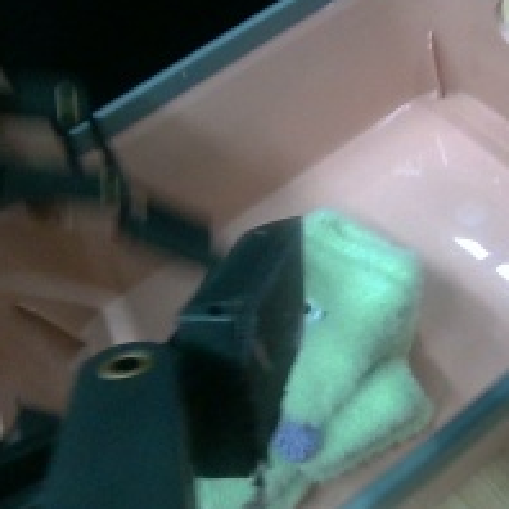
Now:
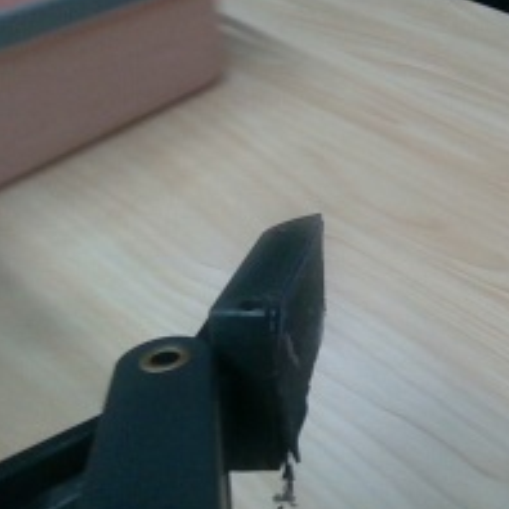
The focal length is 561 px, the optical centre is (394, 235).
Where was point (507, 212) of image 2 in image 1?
out of view
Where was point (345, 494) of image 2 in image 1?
out of view
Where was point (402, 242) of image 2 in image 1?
out of view
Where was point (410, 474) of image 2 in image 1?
out of view
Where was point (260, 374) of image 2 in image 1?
on the gripper
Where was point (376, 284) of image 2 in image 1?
out of view
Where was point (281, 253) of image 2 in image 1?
on the gripper
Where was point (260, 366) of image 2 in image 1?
on the gripper
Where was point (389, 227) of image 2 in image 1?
out of view
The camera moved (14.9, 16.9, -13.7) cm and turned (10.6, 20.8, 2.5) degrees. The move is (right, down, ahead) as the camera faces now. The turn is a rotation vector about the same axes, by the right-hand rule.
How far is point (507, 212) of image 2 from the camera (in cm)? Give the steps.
Same point in image 1: out of view, so can't triangulate
Depth by eye ≈ 30.5 cm
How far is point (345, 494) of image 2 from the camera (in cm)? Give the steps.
Same point in image 1: out of view, so can't triangulate
Depth by eye ≈ 19.9 cm
